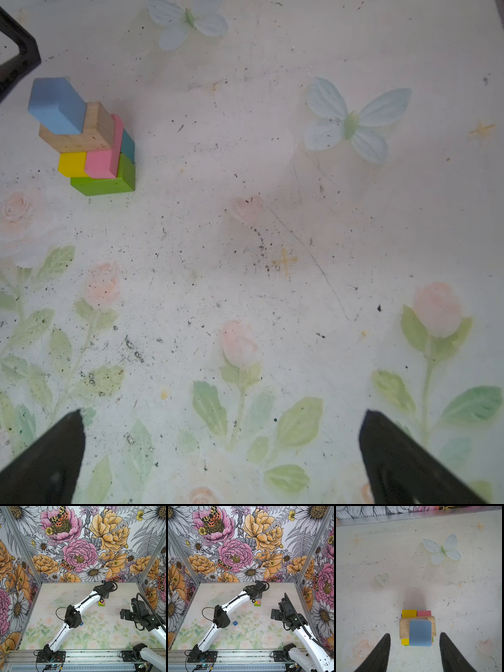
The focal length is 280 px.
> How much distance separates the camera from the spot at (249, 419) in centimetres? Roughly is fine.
26
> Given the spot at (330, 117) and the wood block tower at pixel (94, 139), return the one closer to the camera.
wood block tower at pixel (94, 139)
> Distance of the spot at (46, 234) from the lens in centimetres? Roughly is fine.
31
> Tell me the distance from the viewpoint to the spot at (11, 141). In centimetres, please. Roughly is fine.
34
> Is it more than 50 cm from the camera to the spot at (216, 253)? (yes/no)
No.
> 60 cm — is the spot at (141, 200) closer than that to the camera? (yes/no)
Yes.
